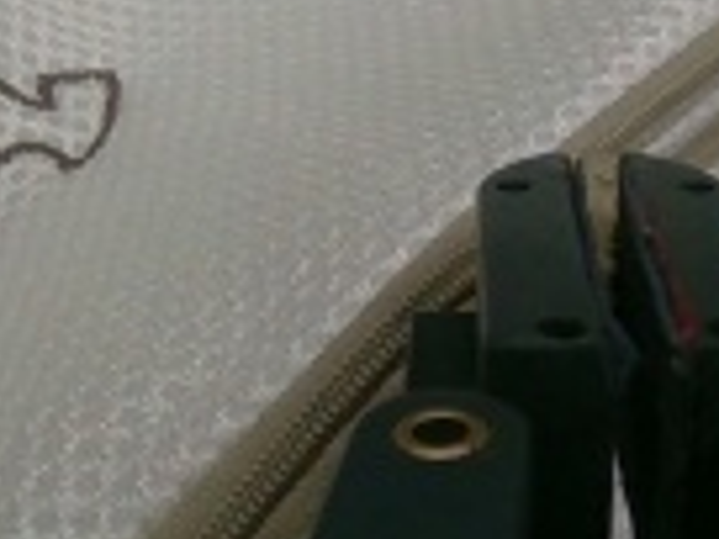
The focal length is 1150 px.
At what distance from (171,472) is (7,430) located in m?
0.032

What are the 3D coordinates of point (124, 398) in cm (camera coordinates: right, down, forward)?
(-2.6, 1.4, 13.4)

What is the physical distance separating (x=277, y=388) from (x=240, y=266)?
3.5 centimetres

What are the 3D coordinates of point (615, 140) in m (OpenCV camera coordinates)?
(0.034, -0.017, 0.147)

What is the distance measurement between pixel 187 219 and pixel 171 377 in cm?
4.5

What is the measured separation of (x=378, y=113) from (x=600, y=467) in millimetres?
106

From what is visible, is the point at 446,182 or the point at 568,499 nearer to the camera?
the point at 568,499

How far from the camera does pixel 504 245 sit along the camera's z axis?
0.092 m

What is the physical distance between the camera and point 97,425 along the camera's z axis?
0.433 ft

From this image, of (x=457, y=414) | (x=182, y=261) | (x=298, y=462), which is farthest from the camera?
(x=182, y=261)

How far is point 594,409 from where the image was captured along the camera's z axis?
0.078 metres

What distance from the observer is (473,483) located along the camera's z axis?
0.225ft

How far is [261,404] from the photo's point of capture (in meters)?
0.119

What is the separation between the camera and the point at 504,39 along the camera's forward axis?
0.175m

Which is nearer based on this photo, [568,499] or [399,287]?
[568,499]

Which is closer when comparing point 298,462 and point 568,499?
point 568,499

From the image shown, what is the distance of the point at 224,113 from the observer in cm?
19.0

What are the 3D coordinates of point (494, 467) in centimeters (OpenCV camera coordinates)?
(0.8, 1.2, 7.0)

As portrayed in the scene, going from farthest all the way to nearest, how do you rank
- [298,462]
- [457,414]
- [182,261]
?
[182,261] → [298,462] → [457,414]

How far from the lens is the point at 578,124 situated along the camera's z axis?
5.87 inches

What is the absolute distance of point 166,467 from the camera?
12.2 centimetres

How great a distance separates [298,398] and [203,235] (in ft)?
0.186

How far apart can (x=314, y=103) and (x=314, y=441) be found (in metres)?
0.084
